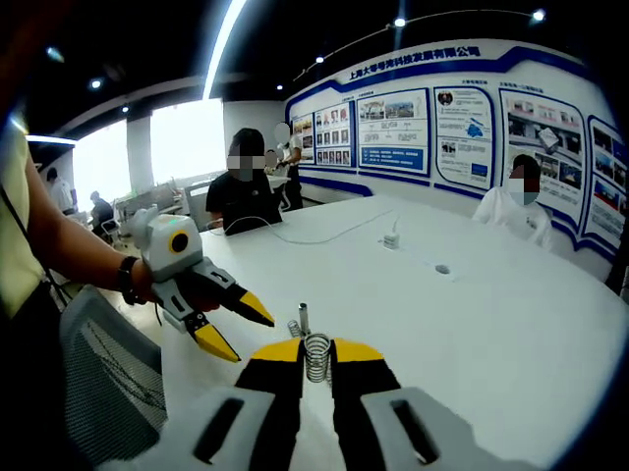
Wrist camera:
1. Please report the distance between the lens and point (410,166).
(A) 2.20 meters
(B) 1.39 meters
(A)
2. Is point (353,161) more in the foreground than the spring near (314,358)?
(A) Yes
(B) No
(B)
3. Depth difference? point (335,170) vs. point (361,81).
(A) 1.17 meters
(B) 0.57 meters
(A)
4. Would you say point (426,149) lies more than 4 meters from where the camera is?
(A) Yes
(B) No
(B)
